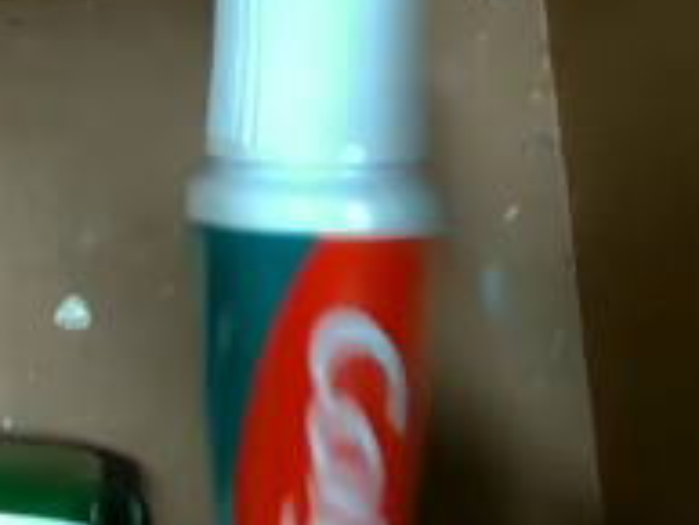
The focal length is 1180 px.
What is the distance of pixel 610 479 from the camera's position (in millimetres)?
151

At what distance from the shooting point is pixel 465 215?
152 millimetres

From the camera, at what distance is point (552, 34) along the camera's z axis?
0.15 meters

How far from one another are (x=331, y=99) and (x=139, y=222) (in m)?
0.05

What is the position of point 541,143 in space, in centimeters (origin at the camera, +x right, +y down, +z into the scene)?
(2.4, -1.5, 15.2)

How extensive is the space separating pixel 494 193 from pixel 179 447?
2.03 inches

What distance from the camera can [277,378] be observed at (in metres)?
0.10

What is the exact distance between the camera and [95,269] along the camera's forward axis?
0.483 feet

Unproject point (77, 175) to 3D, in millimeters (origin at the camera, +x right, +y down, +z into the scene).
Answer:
(-34, -11, 147)

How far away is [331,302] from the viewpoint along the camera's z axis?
0.329 ft

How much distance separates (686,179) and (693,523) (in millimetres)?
37

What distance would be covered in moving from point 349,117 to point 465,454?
62 mm

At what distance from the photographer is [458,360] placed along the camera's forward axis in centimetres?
15.3

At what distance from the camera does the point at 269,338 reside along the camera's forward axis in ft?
0.33

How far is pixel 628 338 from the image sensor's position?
137 millimetres

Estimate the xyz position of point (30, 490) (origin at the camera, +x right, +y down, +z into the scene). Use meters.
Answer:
(-0.035, 0.025, 0.126)
